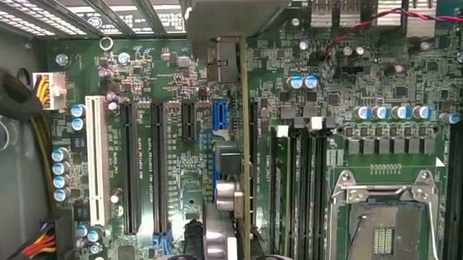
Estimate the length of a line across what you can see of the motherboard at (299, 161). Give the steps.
True size ~ 27.0 cm
Opposite edges: (53, 158), (447, 163)
Size in pixels = sqrt((447 - 53)**2 + (163 - 158)**2) = 394 px
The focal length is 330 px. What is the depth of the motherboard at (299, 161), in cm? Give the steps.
Distance from the camera = focal length * true size / size in pixels = 330 * 27.0 / 394 = 22.6 cm
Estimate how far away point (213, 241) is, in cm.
11.7
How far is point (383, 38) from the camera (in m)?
0.22
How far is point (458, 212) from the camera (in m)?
0.23
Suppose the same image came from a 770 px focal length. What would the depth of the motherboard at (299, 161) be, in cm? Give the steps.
Distance from the camera = focal length * true size / size in pixels = 770 * 27.0 / 394 = 52.8 cm
